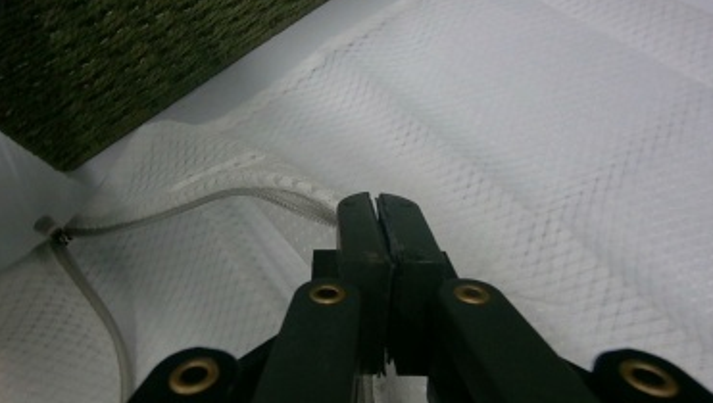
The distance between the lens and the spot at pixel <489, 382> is 0.055 metres.
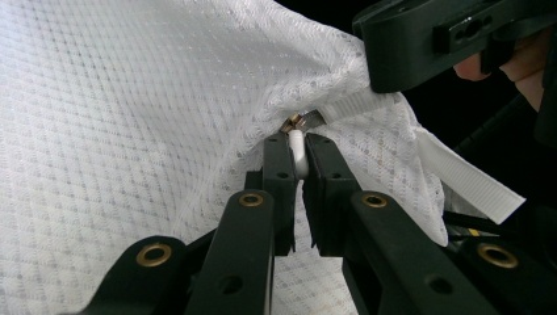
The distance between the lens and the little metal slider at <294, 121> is 0.113 metres.
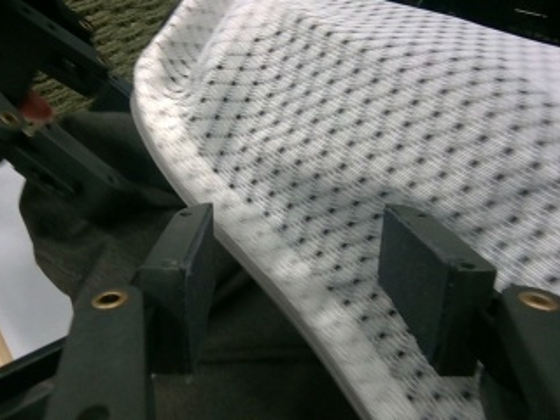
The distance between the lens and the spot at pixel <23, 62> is 0.160 metres.
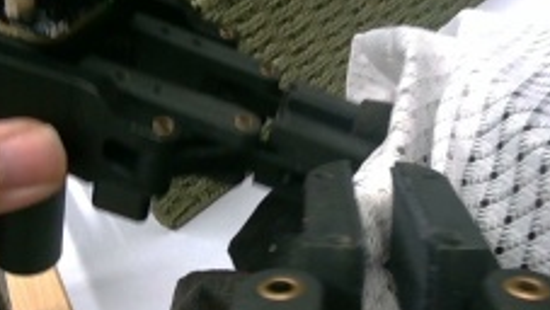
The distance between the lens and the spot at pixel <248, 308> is 0.064 metres.
